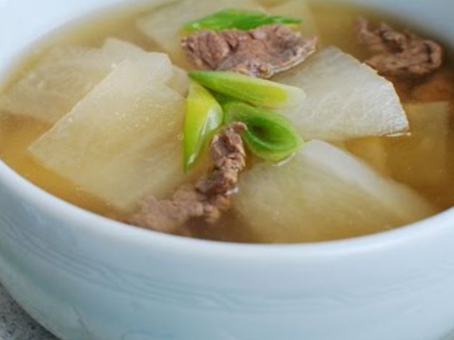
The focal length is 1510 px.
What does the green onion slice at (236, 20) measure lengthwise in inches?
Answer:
1.1
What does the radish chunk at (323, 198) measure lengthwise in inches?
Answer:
1.6
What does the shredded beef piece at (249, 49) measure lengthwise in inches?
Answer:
1.2
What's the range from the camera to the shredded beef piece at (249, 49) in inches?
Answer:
14.0
